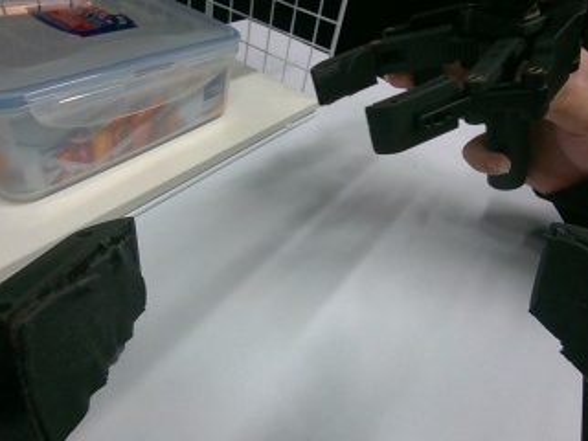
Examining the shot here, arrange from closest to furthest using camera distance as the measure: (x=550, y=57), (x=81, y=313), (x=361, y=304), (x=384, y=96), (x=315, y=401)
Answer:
(x=81, y=313) < (x=550, y=57) < (x=315, y=401) < (x=361, y=304) < (x=384, y=96)

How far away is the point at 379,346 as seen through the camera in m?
0.220

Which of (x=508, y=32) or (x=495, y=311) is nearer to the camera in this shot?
(x=508, y=32)

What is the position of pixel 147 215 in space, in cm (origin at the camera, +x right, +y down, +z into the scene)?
(-9.4, -0.3, 25.8)

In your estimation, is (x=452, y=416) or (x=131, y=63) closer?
(x=452, y=416)

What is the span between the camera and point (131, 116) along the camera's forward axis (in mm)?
249

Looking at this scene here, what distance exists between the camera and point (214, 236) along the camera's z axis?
0.257 m

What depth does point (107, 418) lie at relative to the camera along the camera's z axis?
166 mm

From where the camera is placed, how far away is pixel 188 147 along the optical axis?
29.7cm

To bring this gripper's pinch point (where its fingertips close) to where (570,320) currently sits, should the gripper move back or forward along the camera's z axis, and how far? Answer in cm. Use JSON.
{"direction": "back", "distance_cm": 3.6}

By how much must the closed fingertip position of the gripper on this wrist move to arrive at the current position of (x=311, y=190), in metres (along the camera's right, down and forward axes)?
(0.002, -0.031, 0.201)

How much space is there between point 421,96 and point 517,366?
16.8 cm

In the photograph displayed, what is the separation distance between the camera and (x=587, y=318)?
7.4cm

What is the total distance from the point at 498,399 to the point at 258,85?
33.3cm

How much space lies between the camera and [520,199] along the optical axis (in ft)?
1.221

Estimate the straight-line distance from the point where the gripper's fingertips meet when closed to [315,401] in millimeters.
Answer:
110

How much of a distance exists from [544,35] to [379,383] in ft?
0.590

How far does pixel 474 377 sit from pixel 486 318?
0.154ft

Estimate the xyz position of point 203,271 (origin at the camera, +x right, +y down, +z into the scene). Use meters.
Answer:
(-0.053, 0.030, 0.234)

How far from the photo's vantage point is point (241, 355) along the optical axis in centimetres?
20.0

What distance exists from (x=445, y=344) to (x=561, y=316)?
16.3 centimetres

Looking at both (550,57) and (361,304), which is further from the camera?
(361,304)

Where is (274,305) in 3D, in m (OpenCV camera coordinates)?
(-0.011, 0.048, 0.226)

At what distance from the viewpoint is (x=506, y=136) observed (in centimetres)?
23.8

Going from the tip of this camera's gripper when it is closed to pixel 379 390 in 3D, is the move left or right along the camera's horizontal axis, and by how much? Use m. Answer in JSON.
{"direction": "right", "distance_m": 0.032}

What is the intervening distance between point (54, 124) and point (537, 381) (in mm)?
298

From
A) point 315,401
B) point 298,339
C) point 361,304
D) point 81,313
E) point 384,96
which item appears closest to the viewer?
point 81,313
